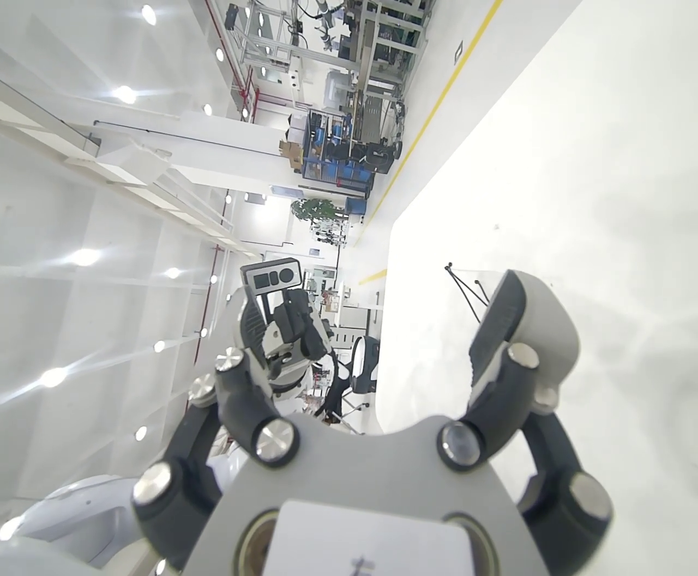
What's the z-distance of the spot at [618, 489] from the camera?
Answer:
about 15 centimeters
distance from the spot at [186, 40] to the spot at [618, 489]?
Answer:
about 729 centimeters
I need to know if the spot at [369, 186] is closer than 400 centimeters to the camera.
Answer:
no
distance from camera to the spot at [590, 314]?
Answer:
about 18 centimeters
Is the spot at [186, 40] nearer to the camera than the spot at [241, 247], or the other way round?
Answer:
the spot at [186, 40]
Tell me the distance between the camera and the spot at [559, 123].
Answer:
about 23 centimeters
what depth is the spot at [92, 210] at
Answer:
about 388 centimeters
